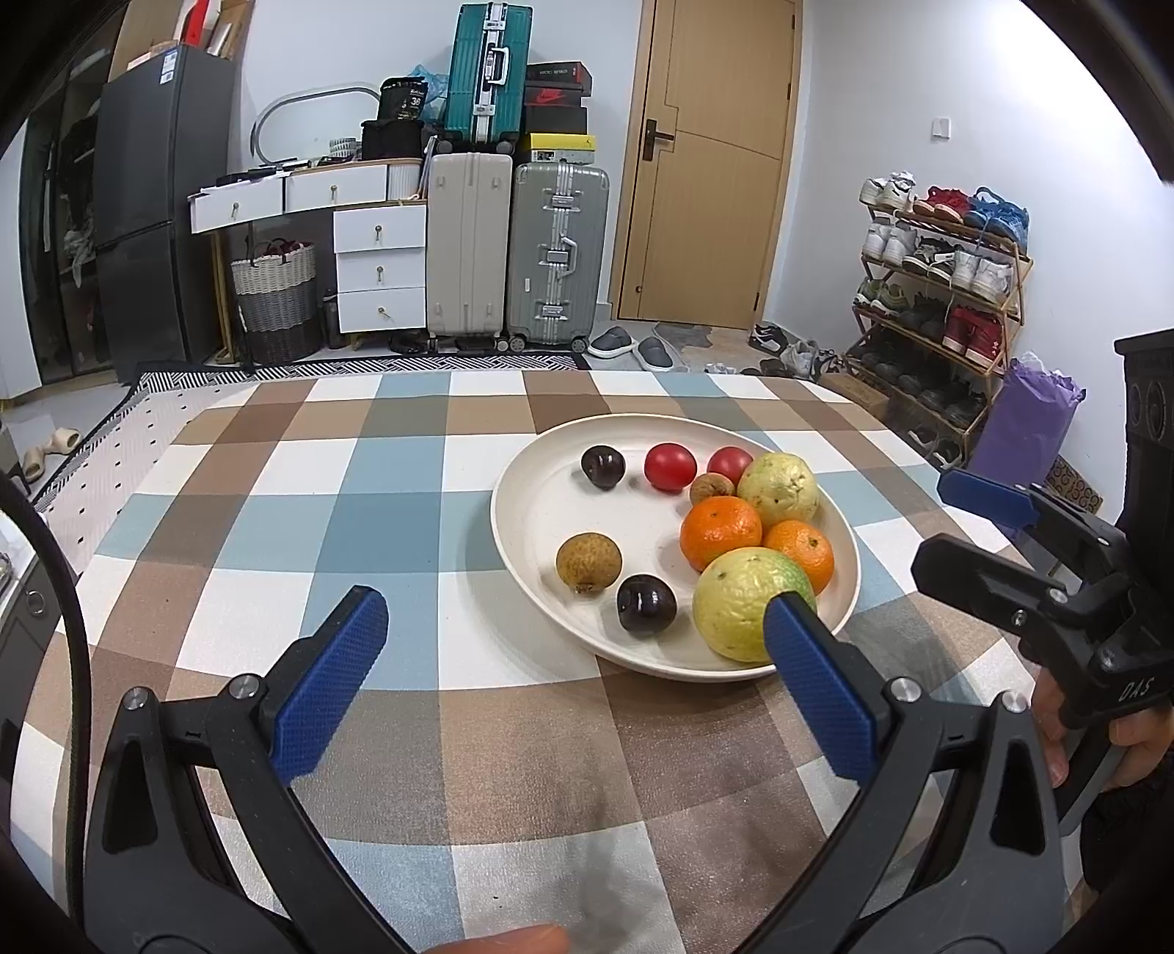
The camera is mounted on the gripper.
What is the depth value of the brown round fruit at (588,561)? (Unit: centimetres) about 18.9 cm
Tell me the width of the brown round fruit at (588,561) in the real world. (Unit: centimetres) about 2.7 cm
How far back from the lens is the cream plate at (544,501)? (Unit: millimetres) about 248 mm
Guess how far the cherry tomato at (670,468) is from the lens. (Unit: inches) about 10.3 in
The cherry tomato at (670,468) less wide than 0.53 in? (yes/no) no
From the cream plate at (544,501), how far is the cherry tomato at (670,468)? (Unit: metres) about 0.076 m
